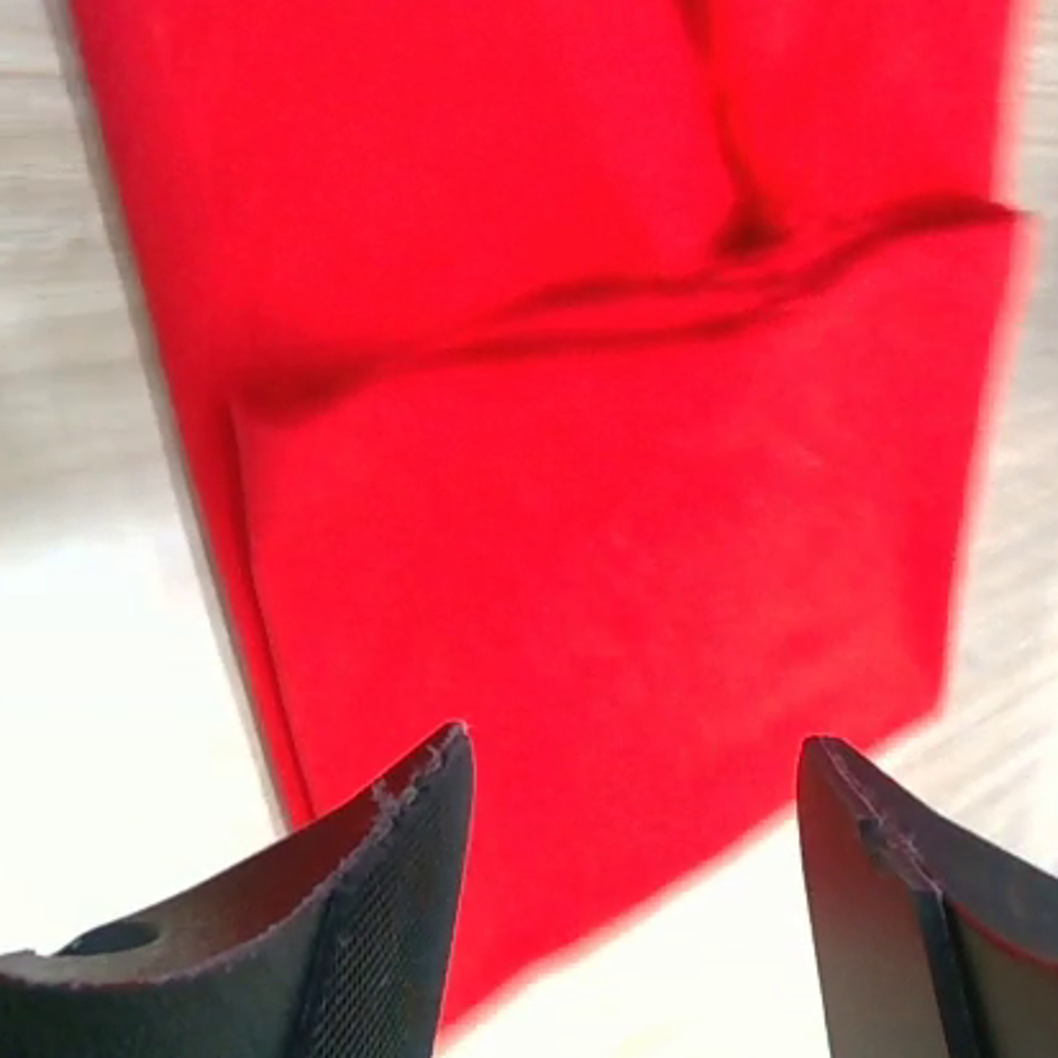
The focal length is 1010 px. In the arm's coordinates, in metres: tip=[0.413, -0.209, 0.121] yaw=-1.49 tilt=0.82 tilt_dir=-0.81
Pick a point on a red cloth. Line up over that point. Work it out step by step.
Red cloth: at (595, 485)
Spot straight below the gripper: (374, 580)
Error right in the image ~ 0.057 m
Error up in the image ~ 0.011 m
Image right, in the arm's axes = (cos(yaw), sin(yaw)) = (cos(-1.49), sin(-1.49)) = (0.081, -0.997)
Image up, in the arm's axes = (-sin(yaw), cos(yaw)) = (0.997, 0.081)
Move = error right * image right + error up * image up = 0.057 * (0.081, -0.997) + 0.011 * (0.997, 0.081) = (0.016, -0.056) m
Goal = tip + move = (0.413, -0.209) + (0.016, -0.056) = (0.429, -0.265) m
Distance to move = sqrt(0.016**2 + (-0.056)**2) = 0.058 m
Lined up before moving (within 0.02 m)? 0.058 >= 0.02, so no
